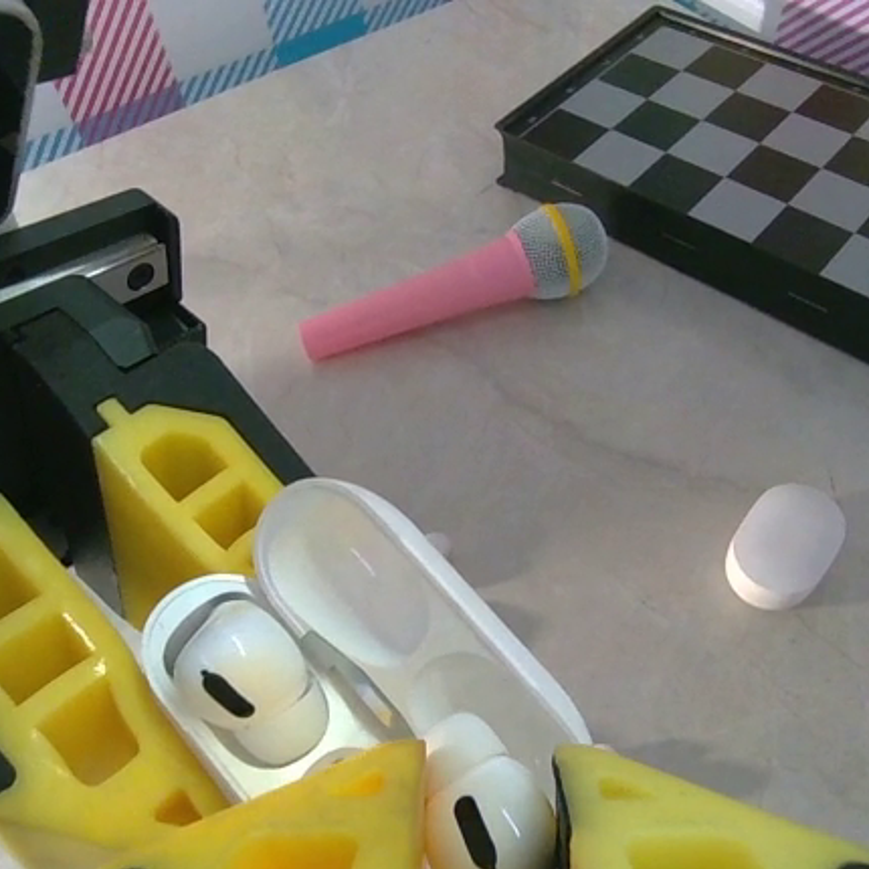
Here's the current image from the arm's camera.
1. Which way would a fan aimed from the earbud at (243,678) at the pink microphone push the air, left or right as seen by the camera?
right
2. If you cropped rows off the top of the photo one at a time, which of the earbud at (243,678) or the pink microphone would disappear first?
the pink microphone
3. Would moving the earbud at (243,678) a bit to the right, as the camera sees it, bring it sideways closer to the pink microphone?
yes
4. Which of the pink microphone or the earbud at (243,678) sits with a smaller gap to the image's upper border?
the pink microphone
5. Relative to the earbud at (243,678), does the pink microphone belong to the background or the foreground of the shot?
the background
